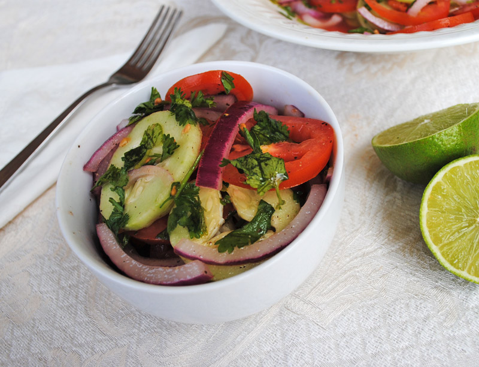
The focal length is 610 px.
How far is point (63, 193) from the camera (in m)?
0.256
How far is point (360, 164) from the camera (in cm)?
31.2
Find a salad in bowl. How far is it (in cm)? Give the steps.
Location: (205, 189)
Opposite edges: (69, 241), (339, 138)
Size in pixels = sqrt((339 - 69)**2 + (241 - 138)**2) = 289 px
Actual size ~ 11.9 cm
Depth = focal length * actual size / size in pixels = 610 * 11.9 / 289 = 25.1 cm
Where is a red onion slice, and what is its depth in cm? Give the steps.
Location: (259, 246)
Opposite edges: (182, 256), (325, 195)
Size in pixels = sqrt((325 - 182)**2 + (256 - 195)**2) = 155 px
Actual size ~ 5.9 cm
Depth = focal length * actual size / size in pixels = 610 * 5.9 / 155 = 23.2 cm
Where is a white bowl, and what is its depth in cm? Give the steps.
Location: (236, 286)
Opposite edges: (63, 234), (343, 186)
Size in pixels = sqrt((343 - 63)**2 + (234 - 186)**2) = 284 px
Actual size ~ 11.2 cm
Depth = focal length * actual size / size in pixels = 610 * 11.2 / 284 = 24.1 cm
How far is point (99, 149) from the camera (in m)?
0.278
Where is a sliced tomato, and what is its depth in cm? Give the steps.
Location: (292, 153)
Opposite edges: (223, 177), (333, 136)
Size in pixels = sqrt((333 - 223)**2 + (177 - 136)**2) = 117 px
Actual size ~ 4.9 cm
Depth = focal length * actual size / size in pixels = 610 * 4.9 / 117 = 25.5 cm
